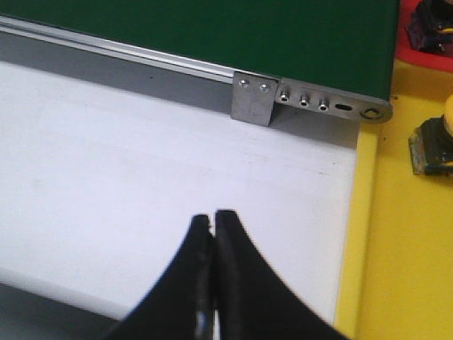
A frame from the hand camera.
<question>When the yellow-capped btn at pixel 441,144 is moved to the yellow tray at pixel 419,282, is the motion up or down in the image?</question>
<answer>down</answer>
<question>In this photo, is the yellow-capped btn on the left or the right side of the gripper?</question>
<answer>right</answer>
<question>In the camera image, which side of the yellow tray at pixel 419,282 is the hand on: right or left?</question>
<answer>left</answer>
